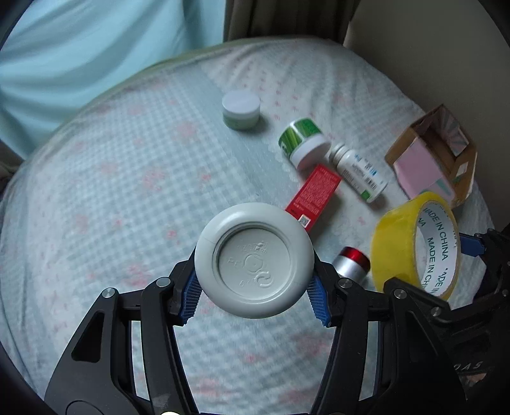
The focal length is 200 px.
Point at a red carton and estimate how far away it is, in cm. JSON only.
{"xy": [314, 196], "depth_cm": 25.4}
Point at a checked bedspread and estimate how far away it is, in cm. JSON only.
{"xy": [127, 191], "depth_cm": 27.8}
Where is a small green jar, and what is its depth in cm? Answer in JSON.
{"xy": [241, 110], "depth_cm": 31.1}
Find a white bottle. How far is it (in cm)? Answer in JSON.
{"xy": [358, 172], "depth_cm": 27.7}
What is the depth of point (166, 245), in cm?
24.9
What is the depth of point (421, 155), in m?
0.24
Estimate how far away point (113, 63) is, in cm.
48.1
